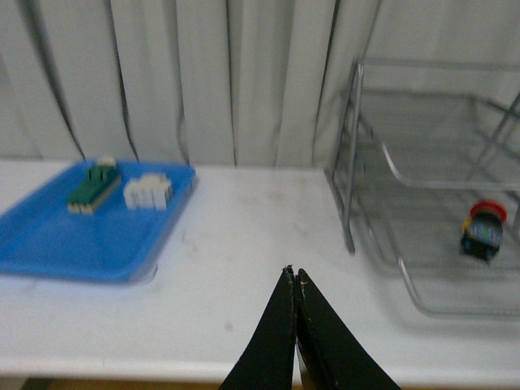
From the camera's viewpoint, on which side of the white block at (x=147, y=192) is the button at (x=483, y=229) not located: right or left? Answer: Left.
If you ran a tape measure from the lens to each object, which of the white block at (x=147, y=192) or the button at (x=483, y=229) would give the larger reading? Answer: The white block.
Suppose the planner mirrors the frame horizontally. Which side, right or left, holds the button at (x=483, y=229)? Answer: Left.
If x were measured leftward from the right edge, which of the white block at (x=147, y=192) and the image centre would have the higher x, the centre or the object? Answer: The object.
